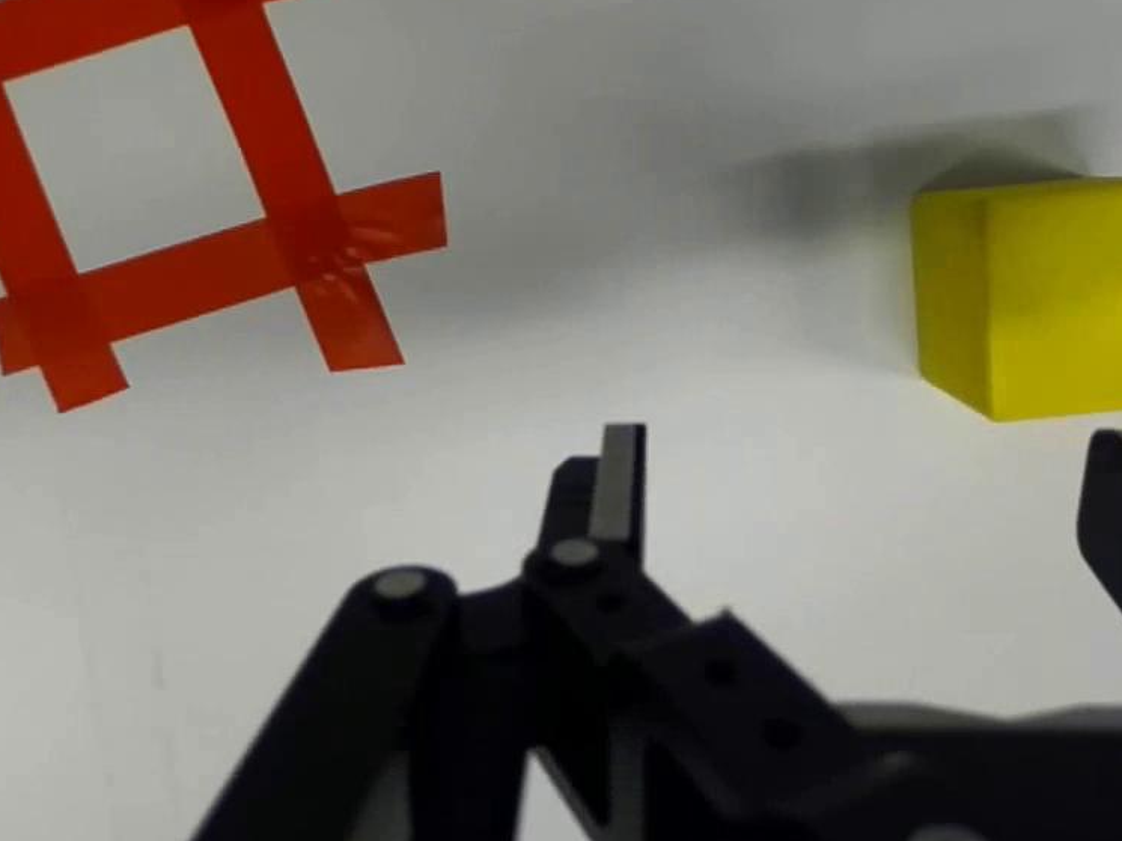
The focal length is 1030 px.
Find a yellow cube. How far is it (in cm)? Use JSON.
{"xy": [1059, 264], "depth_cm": 22.0}
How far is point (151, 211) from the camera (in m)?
0.253
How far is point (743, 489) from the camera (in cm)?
27.6
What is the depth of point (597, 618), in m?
0.107
